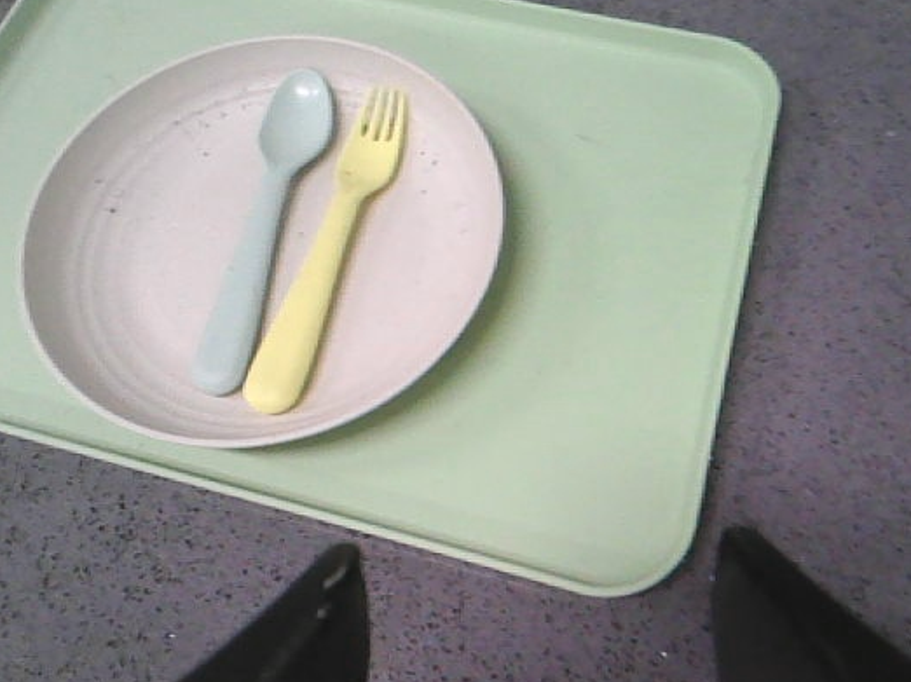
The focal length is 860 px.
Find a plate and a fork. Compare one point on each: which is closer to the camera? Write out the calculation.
Plate: pixel (143, 201), depth ≈ 38.7 cm
Fork: pixel (283, 363), depth ≈ 34.3 cm
Compare the depths: 34.3 < 38.7
Closer to the camera: fork
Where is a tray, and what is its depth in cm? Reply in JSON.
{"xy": [543, 456], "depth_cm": 33.7}
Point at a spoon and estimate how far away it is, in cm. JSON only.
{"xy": [299, 122], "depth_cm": 39.3}
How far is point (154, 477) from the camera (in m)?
0.342
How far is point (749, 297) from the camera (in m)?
0.366
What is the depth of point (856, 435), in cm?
33.9
